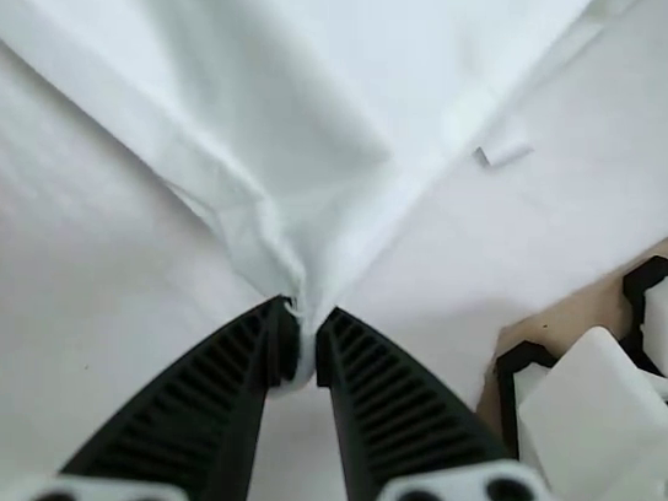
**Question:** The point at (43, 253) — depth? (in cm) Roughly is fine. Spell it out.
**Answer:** Nineteen centimetres

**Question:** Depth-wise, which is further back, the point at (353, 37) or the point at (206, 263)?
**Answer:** The point at (206, 263)

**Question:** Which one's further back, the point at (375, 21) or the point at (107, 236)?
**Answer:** The point at (107, 236)

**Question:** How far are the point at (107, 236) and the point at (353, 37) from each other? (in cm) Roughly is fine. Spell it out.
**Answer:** Ten centimetres

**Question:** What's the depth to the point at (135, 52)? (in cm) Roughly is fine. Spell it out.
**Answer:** Sixteen centimetres

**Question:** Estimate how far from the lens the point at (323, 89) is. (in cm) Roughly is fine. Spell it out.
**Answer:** Fifteen centimetres

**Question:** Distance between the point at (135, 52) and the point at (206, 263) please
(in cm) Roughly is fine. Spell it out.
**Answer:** Seven centimetres

